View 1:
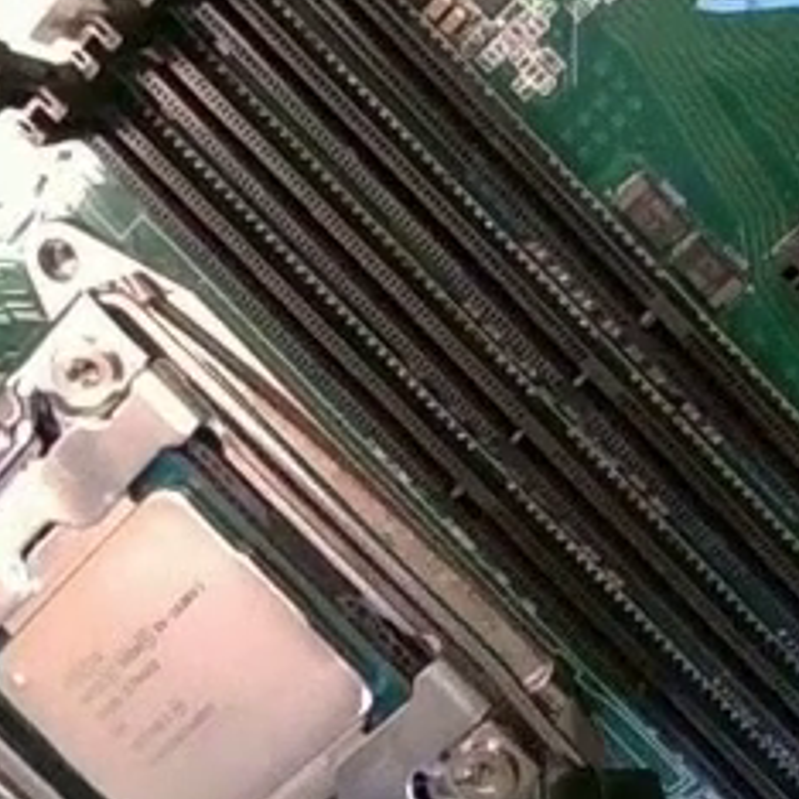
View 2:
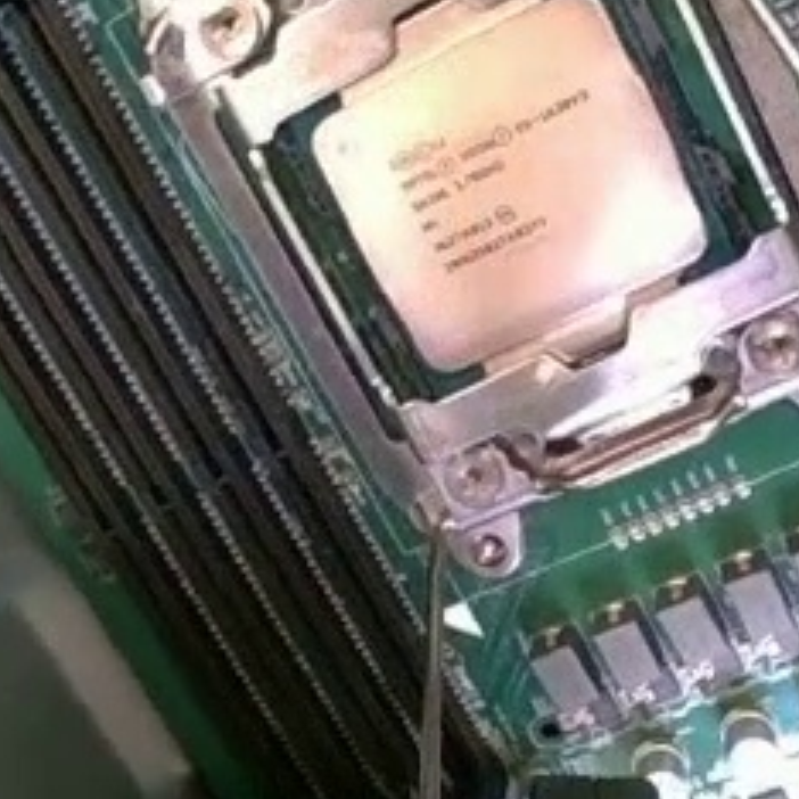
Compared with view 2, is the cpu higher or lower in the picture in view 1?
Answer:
lower
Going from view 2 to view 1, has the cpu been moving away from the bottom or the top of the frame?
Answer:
the top
